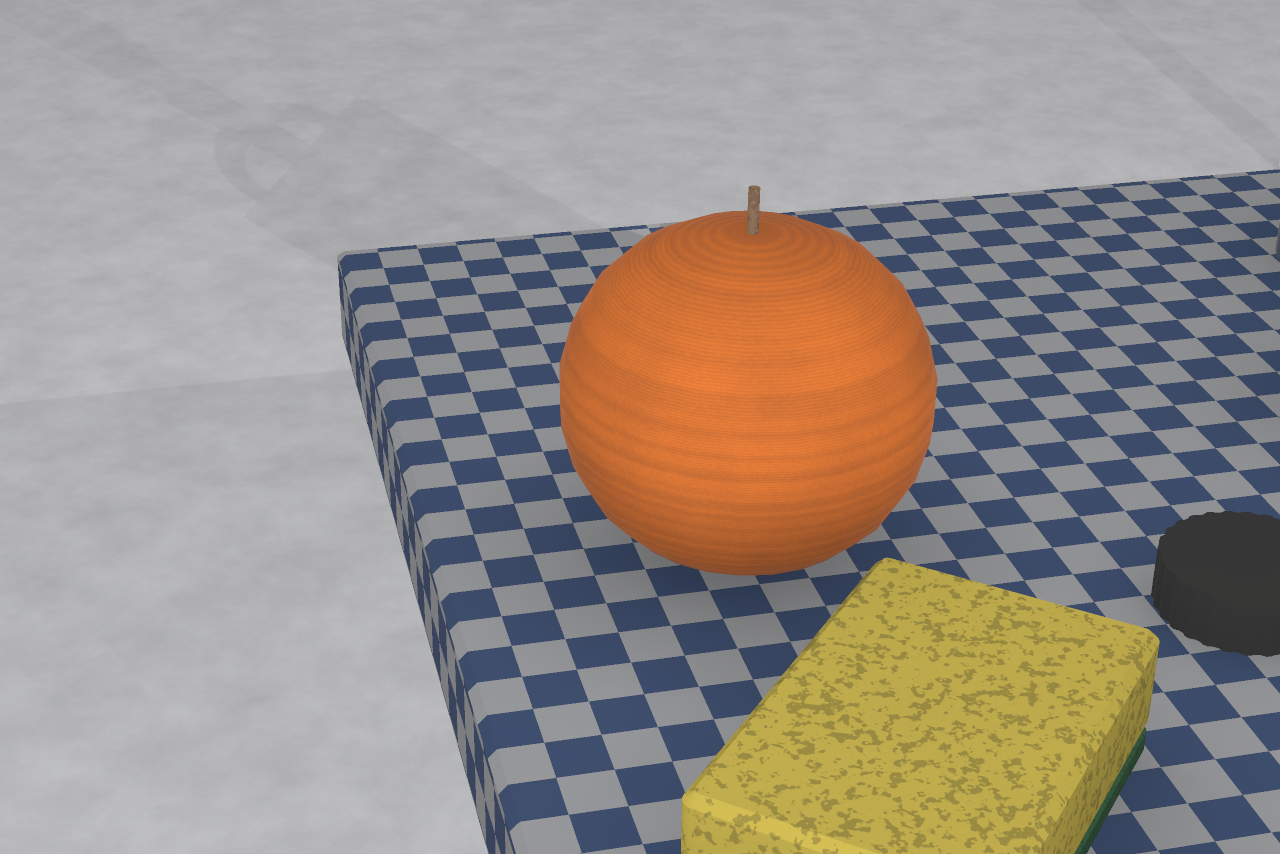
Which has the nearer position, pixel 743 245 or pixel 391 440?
pixel 743 245

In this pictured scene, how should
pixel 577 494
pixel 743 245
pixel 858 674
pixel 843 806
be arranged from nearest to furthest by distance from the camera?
pixel 843 806 < pixel 858 674 < pixel 743 245 < pixel 577 494

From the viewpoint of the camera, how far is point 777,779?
38.3cm

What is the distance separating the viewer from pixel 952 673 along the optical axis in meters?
0.411

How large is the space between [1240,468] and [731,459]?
155mm

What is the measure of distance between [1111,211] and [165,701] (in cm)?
115.8

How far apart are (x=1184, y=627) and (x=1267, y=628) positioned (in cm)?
1.8

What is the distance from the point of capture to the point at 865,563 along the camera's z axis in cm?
49.8

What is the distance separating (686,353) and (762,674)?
6.9 cm

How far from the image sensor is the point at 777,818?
0.373m

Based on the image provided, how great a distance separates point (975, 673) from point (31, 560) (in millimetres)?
1557

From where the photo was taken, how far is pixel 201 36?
305.1 cm

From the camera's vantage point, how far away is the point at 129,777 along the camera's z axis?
1.601 metres

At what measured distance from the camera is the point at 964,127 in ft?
9.090

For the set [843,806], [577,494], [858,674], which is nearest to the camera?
[843,806]

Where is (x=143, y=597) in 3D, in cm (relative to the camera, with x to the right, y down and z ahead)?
(-40.6, 13.9, 180.9)

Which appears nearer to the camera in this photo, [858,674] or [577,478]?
[858,674]

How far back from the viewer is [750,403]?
1.466 feet

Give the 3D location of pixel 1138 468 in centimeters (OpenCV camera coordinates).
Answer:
(12.1, 1.0, 53.7)

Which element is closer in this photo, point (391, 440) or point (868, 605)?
point (868, 605)

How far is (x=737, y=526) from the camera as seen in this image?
0.458 m

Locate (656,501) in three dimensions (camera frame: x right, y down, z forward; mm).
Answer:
(3, 15, 460)

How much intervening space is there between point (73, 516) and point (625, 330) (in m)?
1.545
